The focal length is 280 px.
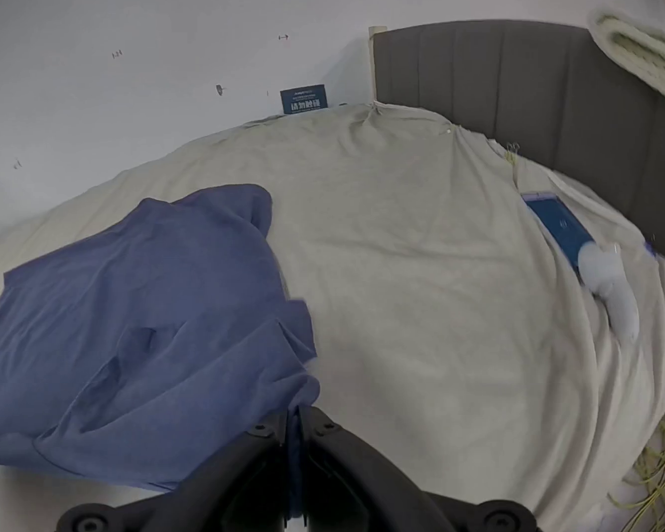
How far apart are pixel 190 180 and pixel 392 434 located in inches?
23.55

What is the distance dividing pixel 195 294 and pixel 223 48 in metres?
1.01

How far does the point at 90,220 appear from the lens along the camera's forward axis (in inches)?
19.42

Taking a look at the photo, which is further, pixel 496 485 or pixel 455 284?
pixel 455 284

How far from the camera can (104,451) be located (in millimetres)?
131

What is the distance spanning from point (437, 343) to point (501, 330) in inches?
2.46

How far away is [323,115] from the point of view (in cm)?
84.0

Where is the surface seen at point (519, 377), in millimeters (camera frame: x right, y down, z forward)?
(150, 83, 182)

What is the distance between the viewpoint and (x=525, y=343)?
0.662ft

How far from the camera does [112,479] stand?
0.12 m

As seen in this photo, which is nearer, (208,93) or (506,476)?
(506,476)

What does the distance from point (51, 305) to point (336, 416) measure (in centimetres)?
39.8

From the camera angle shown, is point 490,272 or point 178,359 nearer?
point 178,359

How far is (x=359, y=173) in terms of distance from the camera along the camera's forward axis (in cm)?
45.4

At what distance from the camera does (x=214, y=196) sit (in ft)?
1.25

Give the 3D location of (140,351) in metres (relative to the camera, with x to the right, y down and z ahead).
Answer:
(-0.177, 0.078, 0.213)

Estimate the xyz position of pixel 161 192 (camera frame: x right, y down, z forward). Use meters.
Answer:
(-0.362, -0.166, 0.524)

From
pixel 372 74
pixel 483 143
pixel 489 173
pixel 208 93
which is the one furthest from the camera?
pixel 372 74

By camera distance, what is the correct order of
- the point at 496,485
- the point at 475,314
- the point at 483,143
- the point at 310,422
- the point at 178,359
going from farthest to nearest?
the point at 483,143 → the point at 475,314 → the point at 178,359 → the point at 496,485 → the point at 310,422

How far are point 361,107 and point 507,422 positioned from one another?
0.95 m

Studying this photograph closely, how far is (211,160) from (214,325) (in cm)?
55.1

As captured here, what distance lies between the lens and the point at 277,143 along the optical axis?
2.135 ft

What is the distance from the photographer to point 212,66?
0.81 m
